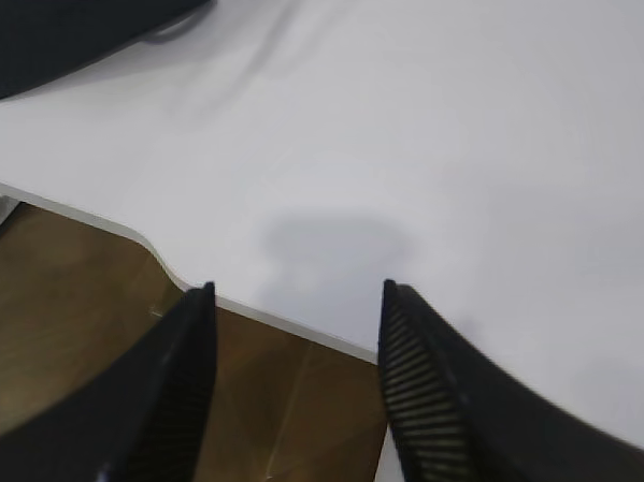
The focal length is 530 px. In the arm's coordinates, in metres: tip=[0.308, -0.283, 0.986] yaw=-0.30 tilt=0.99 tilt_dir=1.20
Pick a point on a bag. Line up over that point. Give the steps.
Bag: pixel (63, 15)
Where the gripper would land: (251, 450)
Gap right in the picture: about -0.153 m
Gap up in the picture: about 0.300 m
Picture right, in the arm's axes = (cos(yaw), sin(yaw)) = (cos(-0.30), sin(-0.30)) = (0.955, -0.296)
Picture up, in the arm's axes = (-sin(yaw), cos(yaw)) = (0.296, 0.955)
Move = gap right * picture right + gap up * picture up = -0.153 * (0.955, -0.296) + 0.300 * (0.296, 0.955) = (-0.057, 0.332) m
New position = tip + move = (0.308, -0.283) + (-0.057, 0.332) = (0.251, 0.049) m
Distance to move = sqrt((-0.057)^2 + 0.332^2) = 0.337 m
Lined up before moving (within 0.02 m)? 0.337 >= 0.02, so no
